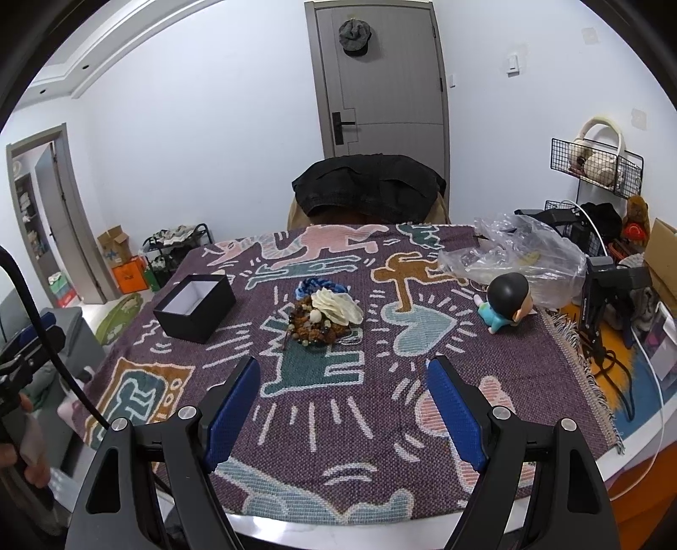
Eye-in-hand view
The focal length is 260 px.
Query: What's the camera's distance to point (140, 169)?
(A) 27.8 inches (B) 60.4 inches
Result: B
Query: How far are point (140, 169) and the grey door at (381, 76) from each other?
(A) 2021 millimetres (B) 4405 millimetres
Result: A
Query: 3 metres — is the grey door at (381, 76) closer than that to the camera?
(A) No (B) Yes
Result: B
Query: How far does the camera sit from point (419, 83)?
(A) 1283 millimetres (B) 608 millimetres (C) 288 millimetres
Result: A
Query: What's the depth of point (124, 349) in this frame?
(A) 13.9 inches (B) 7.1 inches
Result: A
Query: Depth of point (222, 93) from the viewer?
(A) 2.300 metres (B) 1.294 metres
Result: B
